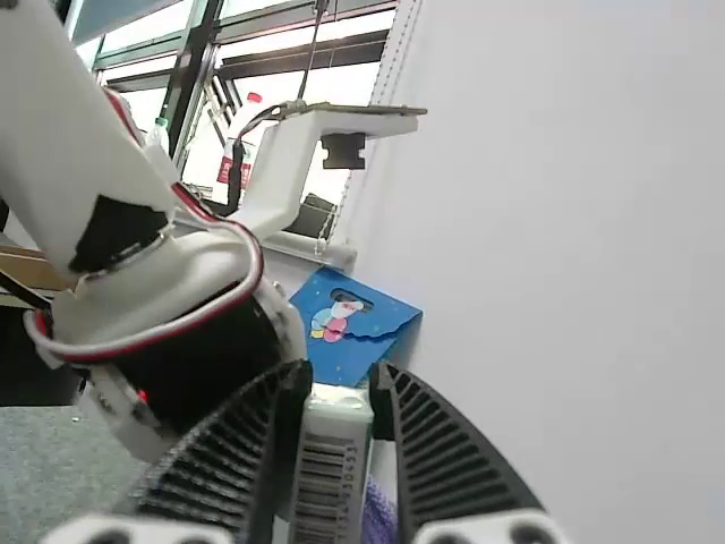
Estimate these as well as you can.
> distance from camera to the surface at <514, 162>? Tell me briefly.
The surface at <514, 162> lies at roughly 0.565 meters from the camera.
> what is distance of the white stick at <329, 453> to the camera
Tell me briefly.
The white stick at <329, 453> is at a depth of 0.113 meters.
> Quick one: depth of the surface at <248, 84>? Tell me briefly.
Seen from the camera, the surface at <248, 84> lies at a depth of 1.395 meters.
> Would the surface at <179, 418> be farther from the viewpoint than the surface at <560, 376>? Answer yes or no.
no
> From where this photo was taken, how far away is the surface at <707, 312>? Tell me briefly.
Measured from the camera, the surface at <707, 312> is 0.421 meters away.
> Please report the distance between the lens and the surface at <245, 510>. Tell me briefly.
The camera is separated from the surface at <245, 510> by 0.079 meters.
